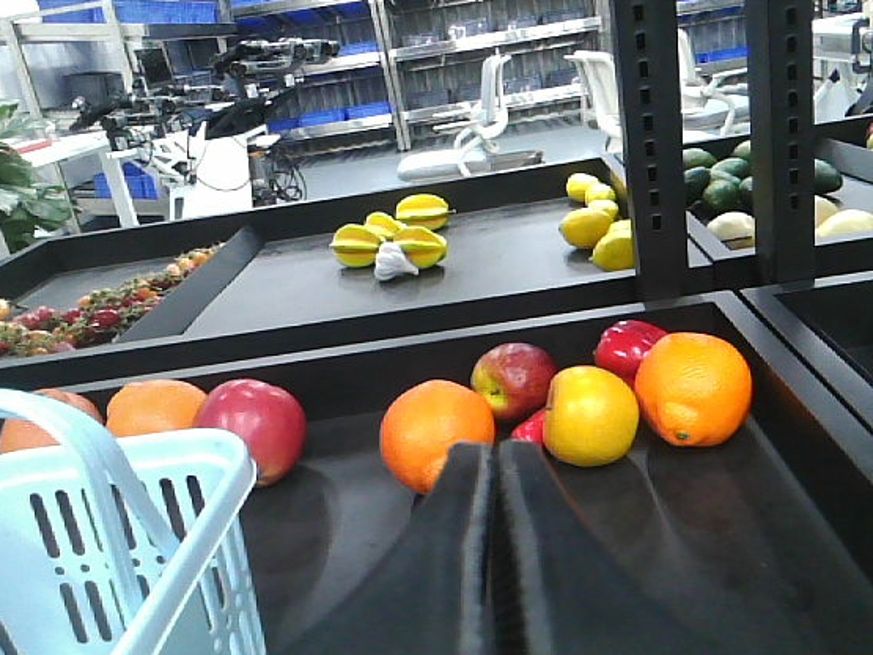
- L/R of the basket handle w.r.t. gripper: Left
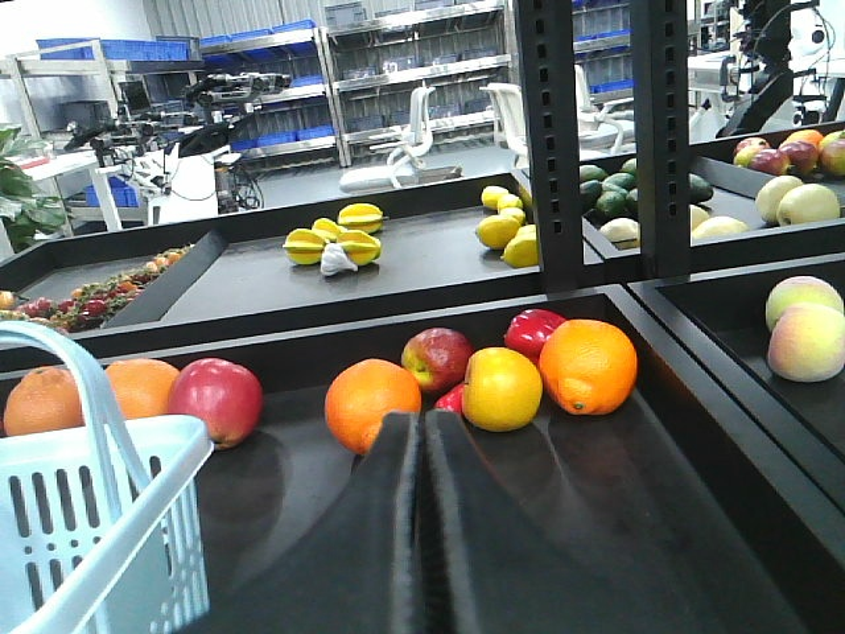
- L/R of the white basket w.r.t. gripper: Left
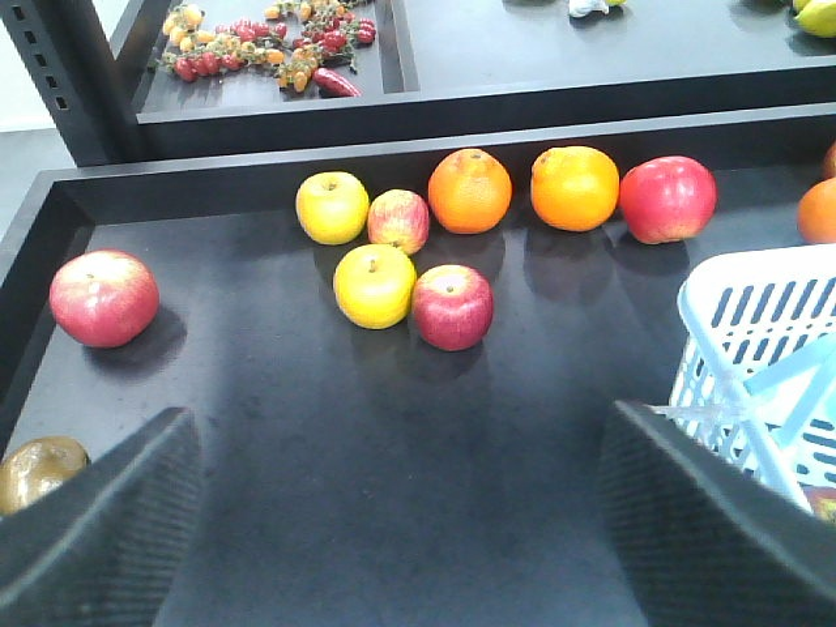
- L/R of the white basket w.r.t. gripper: Right
